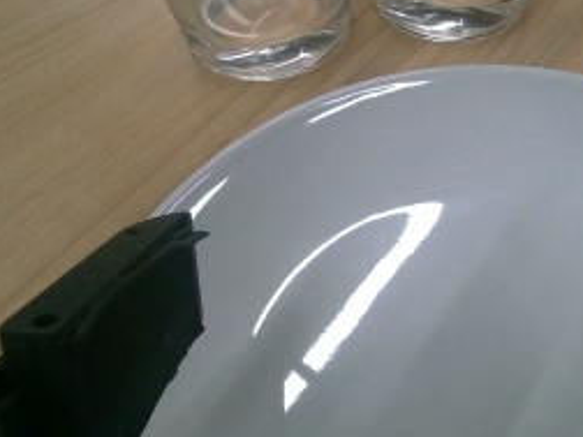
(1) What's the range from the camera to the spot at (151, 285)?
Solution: The camera is 78 mm from the spot at (151, 285).
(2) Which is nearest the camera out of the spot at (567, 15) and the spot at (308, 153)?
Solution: The spot at (308, 153), it seems.
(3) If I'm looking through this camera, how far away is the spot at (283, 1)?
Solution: About 160 mm from the camera.
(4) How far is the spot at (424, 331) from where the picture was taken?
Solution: Around 124 mm.
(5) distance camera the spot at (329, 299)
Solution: 132 mm, roughly.
